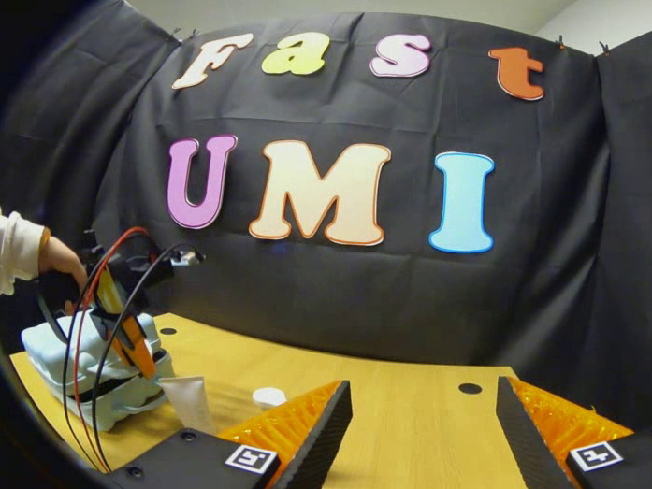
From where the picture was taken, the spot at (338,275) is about 0.804 meters away.
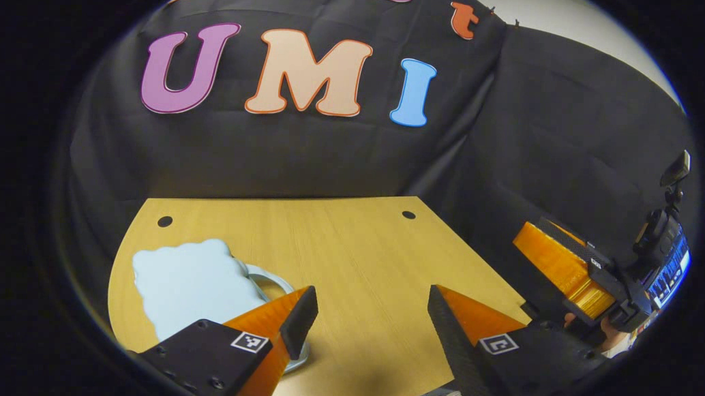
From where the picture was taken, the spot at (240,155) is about 0.607 meters away.
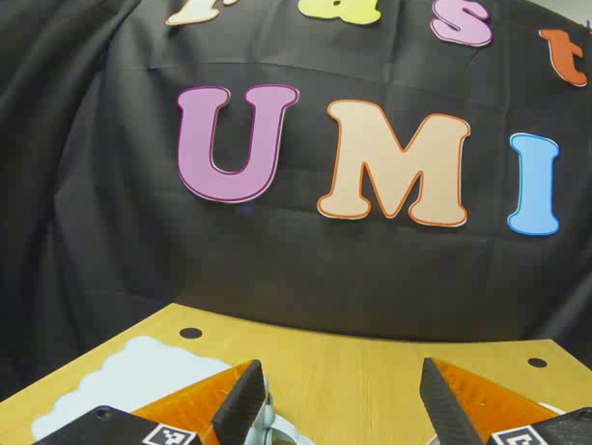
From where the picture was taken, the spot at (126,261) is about 0.774 meters away.
